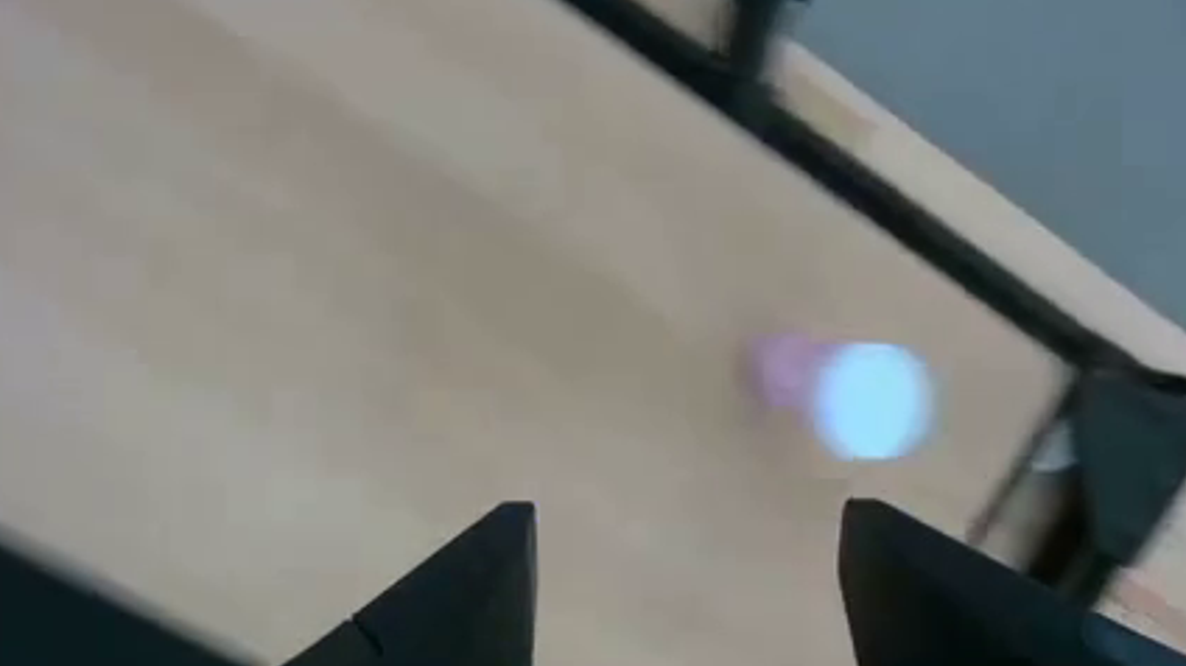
[request] Is the white cap at pixel (x=874, y=387) small enough across to fit a 0.5 inches opening?
[reply] Nope.
[request] What distance separates the white cap at pixel (x=874, y=387) from the camera? Use inches. Reply in plain English.
[reply] 8.1 inches.
